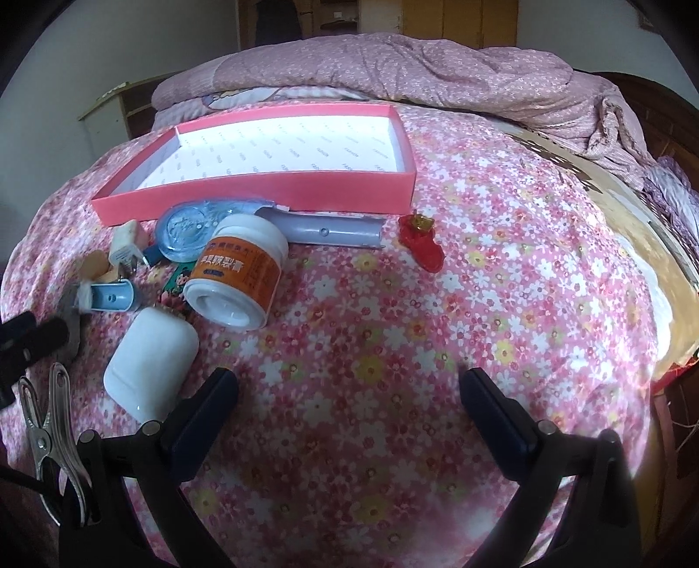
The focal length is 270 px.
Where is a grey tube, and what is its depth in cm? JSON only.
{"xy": [336, 230], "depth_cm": 14.7}
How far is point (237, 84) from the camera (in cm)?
53.7
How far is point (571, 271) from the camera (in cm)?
13.0
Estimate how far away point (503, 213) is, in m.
0.164
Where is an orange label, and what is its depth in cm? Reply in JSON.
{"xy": [238, 280], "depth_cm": 9.9}
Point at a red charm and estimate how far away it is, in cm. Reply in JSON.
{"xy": [421, 240], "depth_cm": 15.0}
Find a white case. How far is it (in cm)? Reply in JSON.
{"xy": [150, 358], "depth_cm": 9.2}
